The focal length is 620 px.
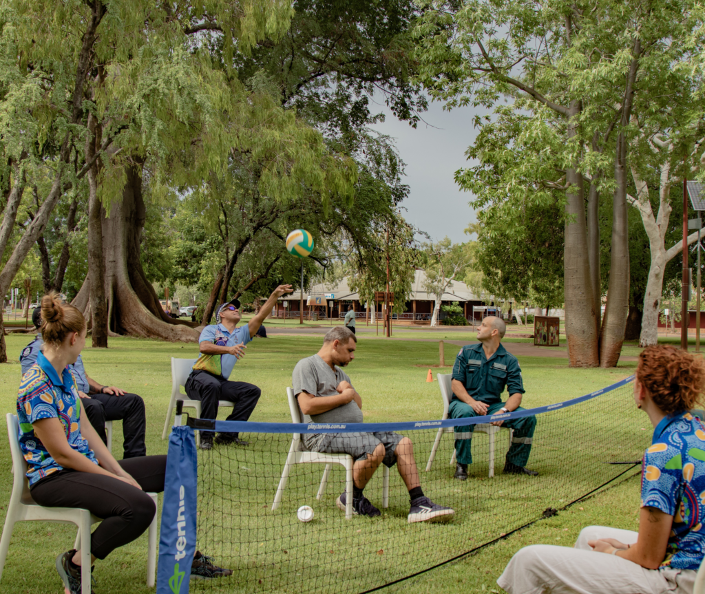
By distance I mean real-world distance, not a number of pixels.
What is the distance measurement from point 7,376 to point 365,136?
15966 millimetres

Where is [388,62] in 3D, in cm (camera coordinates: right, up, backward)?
(135, 877, -2298)

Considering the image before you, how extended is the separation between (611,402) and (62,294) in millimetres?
9441

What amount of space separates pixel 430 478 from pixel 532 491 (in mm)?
934

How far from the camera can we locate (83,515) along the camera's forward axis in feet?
9.93

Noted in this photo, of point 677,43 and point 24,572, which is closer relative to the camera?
point 24,572

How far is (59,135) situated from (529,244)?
20020mm

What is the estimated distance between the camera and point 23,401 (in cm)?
304

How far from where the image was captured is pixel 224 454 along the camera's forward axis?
6230mm

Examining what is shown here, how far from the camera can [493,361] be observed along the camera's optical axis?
6199mm

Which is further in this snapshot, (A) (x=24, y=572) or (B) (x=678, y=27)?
(B) (x=678, y=27)

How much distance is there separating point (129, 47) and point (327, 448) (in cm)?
1317

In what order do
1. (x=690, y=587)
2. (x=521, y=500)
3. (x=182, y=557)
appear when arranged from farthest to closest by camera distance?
(x=521, y=500)
(x=182, y=557)
(x=690, y=587)

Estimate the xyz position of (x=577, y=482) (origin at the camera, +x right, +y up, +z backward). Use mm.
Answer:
(2103, -1728, -5738)

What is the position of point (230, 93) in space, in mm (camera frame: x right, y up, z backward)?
(-3334, 5572, -16875)

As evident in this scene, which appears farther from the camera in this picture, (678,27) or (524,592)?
(678,27)

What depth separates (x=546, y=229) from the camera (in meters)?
27.2

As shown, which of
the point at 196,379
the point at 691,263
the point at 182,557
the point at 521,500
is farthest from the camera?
the point at 691,263

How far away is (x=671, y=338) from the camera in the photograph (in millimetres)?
41688

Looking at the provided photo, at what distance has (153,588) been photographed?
3.41m

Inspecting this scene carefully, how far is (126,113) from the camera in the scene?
14445 mm

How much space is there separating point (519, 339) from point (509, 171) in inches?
982

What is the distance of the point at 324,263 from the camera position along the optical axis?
29.0m
